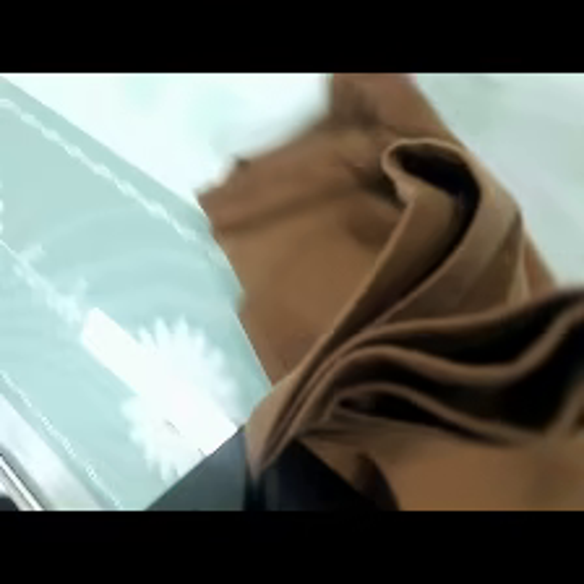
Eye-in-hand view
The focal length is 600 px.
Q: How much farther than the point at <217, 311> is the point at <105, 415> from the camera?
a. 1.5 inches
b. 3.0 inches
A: b.
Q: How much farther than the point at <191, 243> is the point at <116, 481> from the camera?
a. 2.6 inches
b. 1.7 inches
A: a.
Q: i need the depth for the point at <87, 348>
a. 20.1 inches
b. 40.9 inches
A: a.
